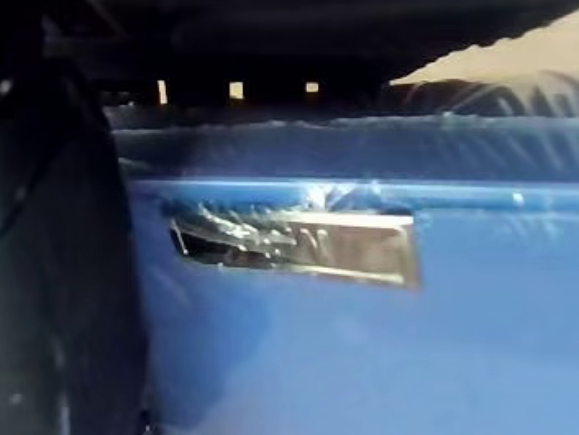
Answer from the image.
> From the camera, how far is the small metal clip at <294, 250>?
Somewhere near 7.9 centimeters.
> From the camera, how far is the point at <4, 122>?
Somewhere near 4.8 centimeters.
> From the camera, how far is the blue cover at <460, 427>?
Somewhere near 9.7 centimeters.
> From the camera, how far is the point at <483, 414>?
Somewhere near 9.5 centimeters.
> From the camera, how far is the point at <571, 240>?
Somewhere near 7.5 centimeters.
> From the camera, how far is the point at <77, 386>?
Somewhere near 6.3 centimeters.
